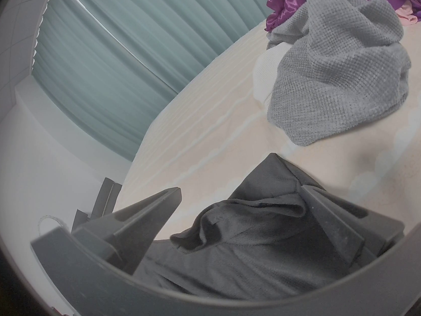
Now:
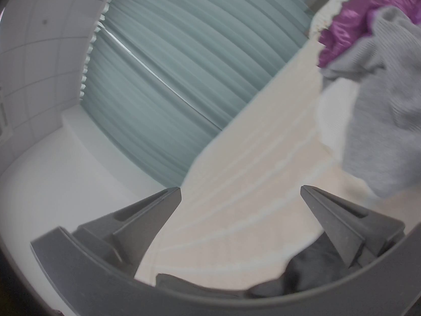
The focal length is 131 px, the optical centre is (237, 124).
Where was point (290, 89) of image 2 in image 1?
[244, 55]
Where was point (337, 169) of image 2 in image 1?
[264, 121]
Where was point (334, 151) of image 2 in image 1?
[264, 105]
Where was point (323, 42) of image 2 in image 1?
[271, 6]
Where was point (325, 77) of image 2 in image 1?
[270, 41]
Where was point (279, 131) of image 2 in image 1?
[225, 91]
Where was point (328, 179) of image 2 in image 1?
[255, 129]
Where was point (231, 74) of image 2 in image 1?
[192, 36]
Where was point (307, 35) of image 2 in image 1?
hidden
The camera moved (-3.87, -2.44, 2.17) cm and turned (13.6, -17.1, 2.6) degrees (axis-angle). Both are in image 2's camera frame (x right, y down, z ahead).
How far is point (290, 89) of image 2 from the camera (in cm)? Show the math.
In image 1: (244, 55)
Lens distortion: too large to triangulate
Depth by eye ≈ 47.7 cm
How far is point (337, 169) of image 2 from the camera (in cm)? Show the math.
In image 1: (264, 121)
Lens distortion: too large to triangulate
Depth by eye ≈ 13.8 cm
